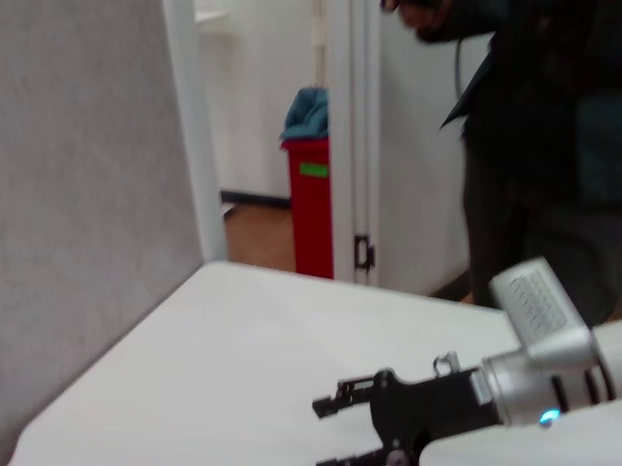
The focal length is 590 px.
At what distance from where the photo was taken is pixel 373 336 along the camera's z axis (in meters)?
0.673

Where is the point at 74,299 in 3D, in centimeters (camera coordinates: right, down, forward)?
(-24.6, 6.8, 63.7)

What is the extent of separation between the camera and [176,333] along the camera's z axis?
708 mm

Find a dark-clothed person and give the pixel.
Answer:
[544,146]

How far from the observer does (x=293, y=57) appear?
1936 millimetres

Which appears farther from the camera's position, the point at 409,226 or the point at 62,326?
the point at 409,226

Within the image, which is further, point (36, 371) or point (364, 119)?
point (364, 119)

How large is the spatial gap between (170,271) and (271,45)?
53.36 inches

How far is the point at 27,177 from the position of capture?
562 millimetres

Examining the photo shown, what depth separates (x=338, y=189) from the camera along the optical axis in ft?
3.756

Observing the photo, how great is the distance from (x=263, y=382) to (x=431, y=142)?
880 mm

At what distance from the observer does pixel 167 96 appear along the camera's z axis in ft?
2.397

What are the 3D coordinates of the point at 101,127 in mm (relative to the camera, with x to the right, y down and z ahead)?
(-216, -115, 636)

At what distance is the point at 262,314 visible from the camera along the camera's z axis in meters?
0.726

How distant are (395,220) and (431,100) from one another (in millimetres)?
278

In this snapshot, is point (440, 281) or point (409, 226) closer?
point (409, 226)

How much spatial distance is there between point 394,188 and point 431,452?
0.793m

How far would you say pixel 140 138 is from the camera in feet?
2.274

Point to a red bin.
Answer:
[313, 208]
